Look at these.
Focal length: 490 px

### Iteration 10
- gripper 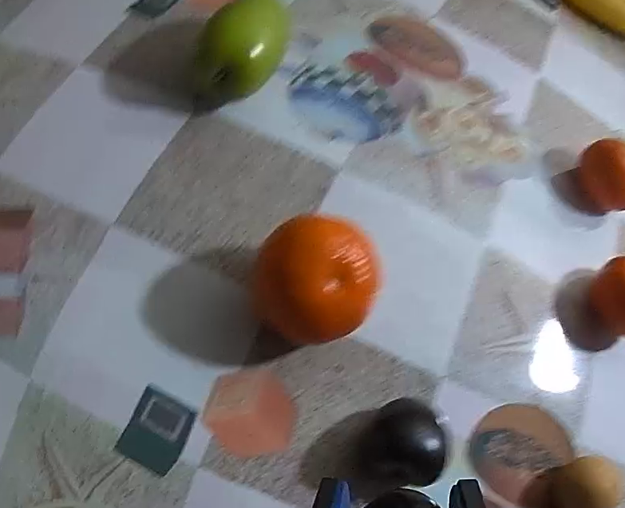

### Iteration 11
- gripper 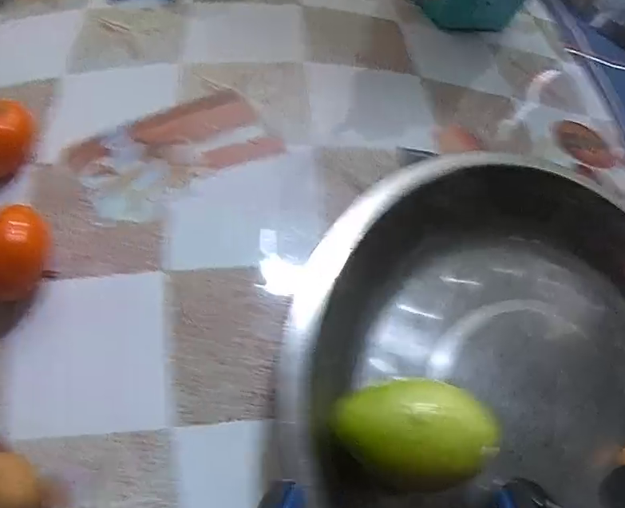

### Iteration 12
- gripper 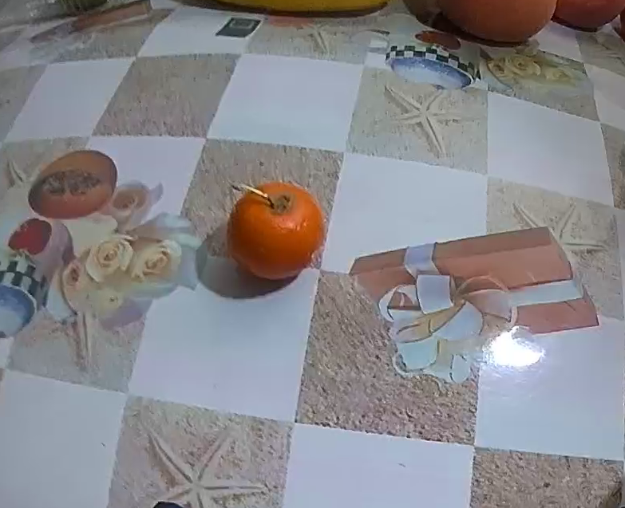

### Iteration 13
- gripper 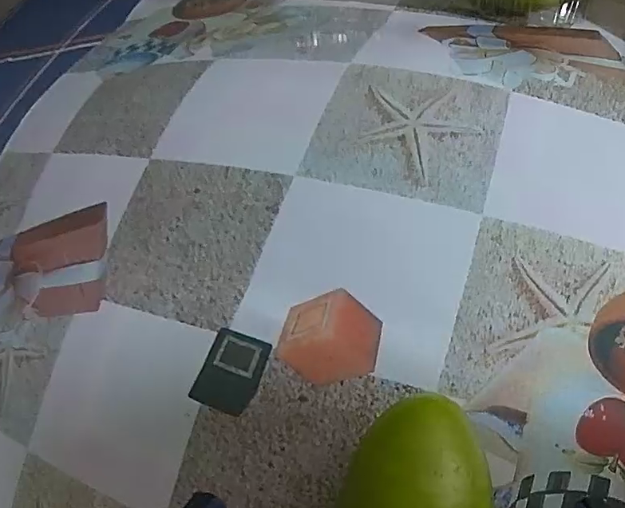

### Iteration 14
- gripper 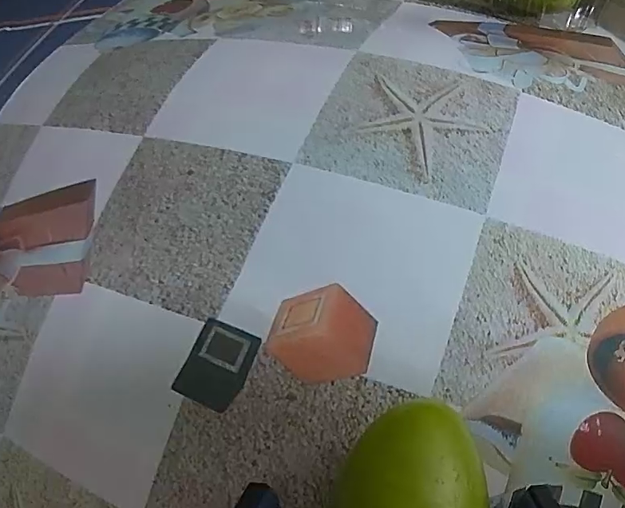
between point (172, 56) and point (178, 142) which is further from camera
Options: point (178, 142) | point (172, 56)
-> point (172, 56)
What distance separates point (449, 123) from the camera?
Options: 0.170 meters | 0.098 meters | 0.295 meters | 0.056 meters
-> 0.170 meters
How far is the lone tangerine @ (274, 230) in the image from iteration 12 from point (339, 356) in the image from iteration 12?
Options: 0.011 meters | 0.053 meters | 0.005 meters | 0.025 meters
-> 0.053 meters
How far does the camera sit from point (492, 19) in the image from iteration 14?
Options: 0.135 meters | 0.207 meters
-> 0.207 meters
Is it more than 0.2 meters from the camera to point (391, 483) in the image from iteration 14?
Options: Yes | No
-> No
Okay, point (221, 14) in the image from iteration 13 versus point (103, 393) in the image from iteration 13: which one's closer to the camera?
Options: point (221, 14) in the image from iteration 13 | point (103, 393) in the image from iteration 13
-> point (103, 393) in the image from iteration 13
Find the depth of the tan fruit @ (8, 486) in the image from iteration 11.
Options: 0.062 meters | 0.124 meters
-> 0.124 meters
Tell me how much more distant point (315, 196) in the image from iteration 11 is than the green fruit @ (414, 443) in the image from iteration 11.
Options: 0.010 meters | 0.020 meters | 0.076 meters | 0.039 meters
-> 0.076 meters
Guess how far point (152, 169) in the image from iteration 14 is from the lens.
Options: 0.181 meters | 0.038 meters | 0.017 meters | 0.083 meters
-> 0.181 meters
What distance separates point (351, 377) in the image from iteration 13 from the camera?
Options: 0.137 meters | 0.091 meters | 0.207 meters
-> 0.137 meters
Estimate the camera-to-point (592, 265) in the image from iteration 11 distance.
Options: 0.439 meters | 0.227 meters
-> 0.227 meters
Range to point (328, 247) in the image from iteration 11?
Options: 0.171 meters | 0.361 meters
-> 0.171 meters
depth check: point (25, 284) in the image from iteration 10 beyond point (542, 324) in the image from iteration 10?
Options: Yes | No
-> No
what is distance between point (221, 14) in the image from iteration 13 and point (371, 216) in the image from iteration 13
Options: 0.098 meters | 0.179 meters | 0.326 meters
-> 0.179 meters
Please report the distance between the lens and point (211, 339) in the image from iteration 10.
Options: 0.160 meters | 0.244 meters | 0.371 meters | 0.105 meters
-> 0.160 meters
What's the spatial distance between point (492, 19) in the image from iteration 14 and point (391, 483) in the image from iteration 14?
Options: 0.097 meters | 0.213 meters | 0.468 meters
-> 0.213 meters
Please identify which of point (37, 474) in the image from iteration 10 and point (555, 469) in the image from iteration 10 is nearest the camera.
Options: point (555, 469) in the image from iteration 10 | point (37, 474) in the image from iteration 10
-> point (37, 474) in the image from iteration 10
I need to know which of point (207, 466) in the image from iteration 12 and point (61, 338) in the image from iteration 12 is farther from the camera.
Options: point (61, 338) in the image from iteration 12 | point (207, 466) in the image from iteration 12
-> point (61, 338) in the image from iteration 12
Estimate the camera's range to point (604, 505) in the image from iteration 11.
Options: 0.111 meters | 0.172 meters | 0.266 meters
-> 0.172 meters
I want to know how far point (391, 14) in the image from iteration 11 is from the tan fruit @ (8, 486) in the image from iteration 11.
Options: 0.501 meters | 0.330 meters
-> 0.330 meters
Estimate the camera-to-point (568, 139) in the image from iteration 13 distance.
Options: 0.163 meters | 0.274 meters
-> 0.163 meters
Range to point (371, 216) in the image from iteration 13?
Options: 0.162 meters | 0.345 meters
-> 0.162 meters
